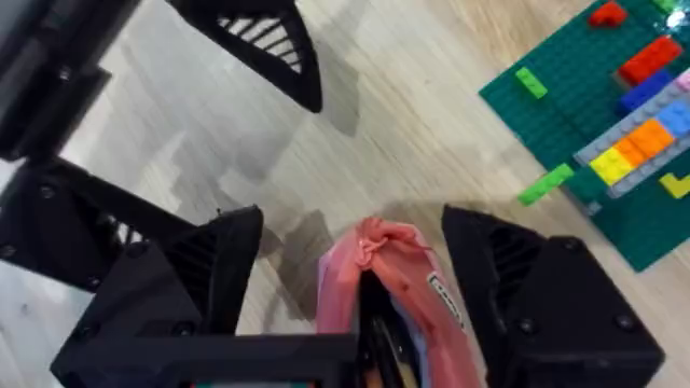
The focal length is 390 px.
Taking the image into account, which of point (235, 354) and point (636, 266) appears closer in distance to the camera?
point (235, 354)

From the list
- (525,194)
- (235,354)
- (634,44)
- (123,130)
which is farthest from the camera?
(123,130)

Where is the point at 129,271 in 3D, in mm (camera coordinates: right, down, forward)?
(-73, 27, 130)

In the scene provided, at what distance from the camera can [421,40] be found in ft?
0.986

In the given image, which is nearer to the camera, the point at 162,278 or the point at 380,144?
the point at 162,278

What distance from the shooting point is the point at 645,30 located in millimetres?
269

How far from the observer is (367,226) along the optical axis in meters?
0.229

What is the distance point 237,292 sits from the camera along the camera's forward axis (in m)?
0.146

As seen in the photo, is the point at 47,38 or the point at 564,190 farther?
the point at 564,190

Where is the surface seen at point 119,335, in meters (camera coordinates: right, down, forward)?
(-0.062, 0.039, 0.105)

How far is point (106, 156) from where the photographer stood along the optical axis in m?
0.337

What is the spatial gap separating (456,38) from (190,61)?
0.218 meters

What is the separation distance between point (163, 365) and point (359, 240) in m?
0.129

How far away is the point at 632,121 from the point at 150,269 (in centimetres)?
24.6

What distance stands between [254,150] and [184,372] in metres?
0.235

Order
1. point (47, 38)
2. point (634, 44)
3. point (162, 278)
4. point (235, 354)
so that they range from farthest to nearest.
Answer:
point (634, 44)
point (47, 38)
point (162, 278)
point (235, 354)

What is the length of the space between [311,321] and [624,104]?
25.7 cm

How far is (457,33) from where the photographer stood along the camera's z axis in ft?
0.971

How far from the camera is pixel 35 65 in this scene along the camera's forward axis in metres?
0.148

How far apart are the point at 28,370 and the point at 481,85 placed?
429mm

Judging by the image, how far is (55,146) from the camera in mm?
186

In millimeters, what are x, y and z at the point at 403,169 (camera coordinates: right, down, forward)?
(40, -14, 291)

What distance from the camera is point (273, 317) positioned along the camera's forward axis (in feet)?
0.970
